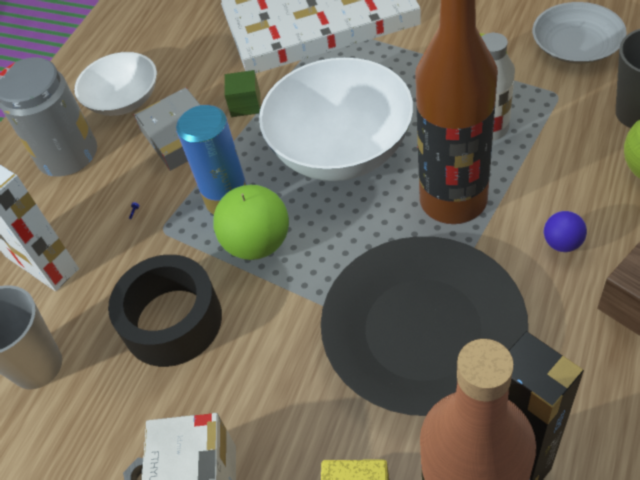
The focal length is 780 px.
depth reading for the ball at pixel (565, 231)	790 millimetres.
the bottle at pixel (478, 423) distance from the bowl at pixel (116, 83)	772 millimetres.
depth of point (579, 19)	1015 millimetres.
